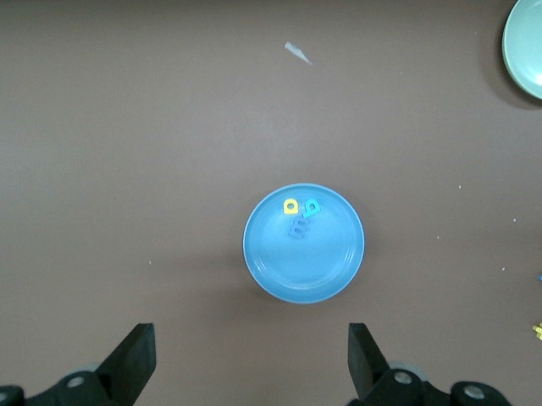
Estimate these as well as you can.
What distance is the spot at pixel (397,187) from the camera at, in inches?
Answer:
21.8
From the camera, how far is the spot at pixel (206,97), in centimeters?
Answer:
53.8
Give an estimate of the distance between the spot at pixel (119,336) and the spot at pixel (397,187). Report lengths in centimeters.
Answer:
54.4
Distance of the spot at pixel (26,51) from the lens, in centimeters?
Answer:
53.0
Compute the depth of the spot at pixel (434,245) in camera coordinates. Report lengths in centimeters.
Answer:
56.1
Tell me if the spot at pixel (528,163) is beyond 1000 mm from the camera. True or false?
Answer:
False
